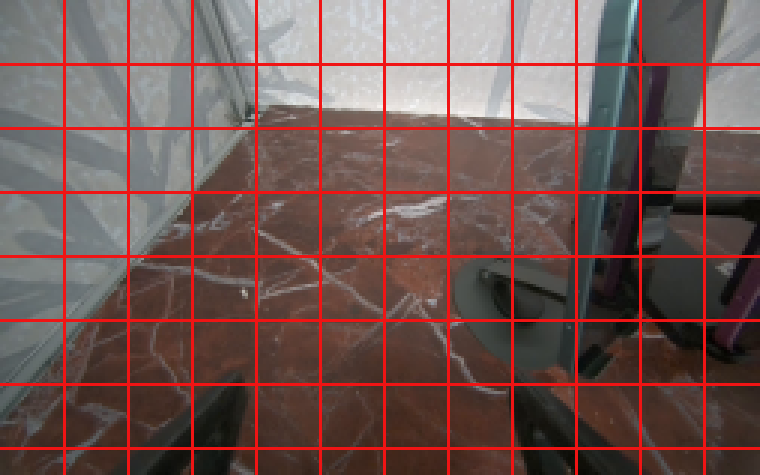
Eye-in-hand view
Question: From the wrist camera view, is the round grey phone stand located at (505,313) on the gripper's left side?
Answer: no

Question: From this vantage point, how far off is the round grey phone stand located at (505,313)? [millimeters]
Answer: around 185 mm

